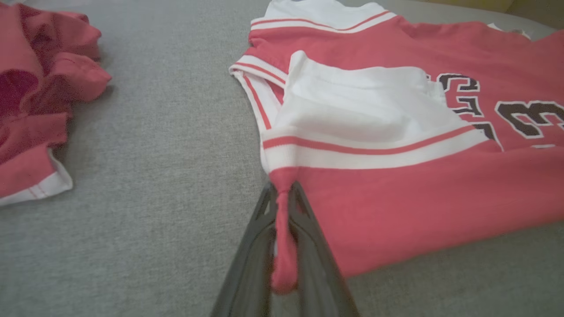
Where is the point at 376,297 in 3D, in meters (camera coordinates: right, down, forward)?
(0.048, 0.066, 0.107)

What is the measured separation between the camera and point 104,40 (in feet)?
0.65

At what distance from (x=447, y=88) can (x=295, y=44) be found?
0.14 m

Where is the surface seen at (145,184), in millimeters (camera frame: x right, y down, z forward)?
(-78, 9, 121)

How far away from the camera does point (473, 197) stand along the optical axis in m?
0.12

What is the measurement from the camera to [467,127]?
0.14 meters

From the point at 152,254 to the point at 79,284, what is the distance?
0.03 m

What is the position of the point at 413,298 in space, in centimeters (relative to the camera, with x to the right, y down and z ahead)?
(6.8, 6.8, 10.9)

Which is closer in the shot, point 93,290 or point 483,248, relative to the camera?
point 93,290

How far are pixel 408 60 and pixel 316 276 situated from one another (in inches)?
8.31

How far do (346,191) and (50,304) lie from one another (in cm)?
15.4

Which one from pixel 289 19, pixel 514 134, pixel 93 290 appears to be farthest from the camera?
pixel 289 19

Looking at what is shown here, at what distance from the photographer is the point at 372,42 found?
20.2 centimetres

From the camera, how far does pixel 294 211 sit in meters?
0.08

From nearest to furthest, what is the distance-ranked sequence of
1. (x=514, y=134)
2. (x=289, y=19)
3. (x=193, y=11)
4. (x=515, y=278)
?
(x=515, y=278) → (x=514, y=134) → (x=289, y=19) → (x=193, y=11)

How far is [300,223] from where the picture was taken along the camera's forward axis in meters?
0.08

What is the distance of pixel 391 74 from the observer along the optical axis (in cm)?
17.1

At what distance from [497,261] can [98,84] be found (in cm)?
27.8

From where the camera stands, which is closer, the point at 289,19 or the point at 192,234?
the point at 192,234

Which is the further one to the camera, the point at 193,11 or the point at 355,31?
the point at 193,11

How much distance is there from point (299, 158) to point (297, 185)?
2.6 centimetres

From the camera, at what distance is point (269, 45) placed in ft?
0.61

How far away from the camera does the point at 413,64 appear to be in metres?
0.19
